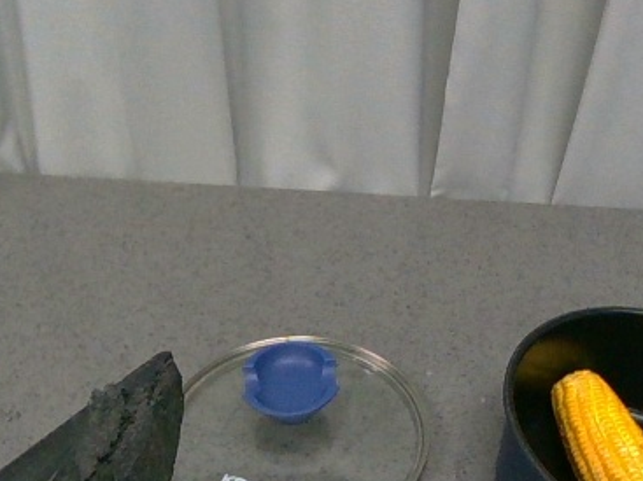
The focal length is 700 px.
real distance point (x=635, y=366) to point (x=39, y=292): 45.5 centimeters.
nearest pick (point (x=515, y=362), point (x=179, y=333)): Point (x=515, y=362).
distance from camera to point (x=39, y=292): 58.6 centimeters.
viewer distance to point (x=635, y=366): 42.6 centimeters.
